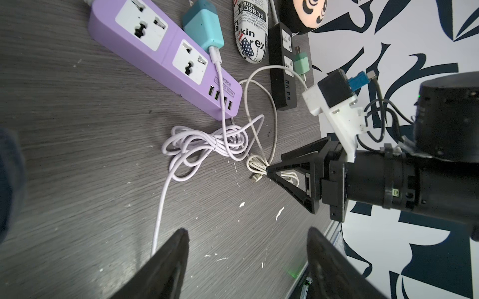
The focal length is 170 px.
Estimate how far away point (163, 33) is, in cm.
16.0
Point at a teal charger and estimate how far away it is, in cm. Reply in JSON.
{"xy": [200, 20], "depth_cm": 18.5}
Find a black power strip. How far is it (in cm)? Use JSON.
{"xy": [280, 38], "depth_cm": 33.4}
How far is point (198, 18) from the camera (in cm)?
18.5
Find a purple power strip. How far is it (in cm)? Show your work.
Pixel: (152, 53)
Edge pixels: (147, 74), (179, 27)
Span in pixels = √((179 - 147)² + (74 - 27)²) = 57 px
Physical span ≈ 5.5 cm
Distance = focal length × physical span / span in pixels = 170 × 5.5 / 57 = 16.4 cm
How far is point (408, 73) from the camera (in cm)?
43.3
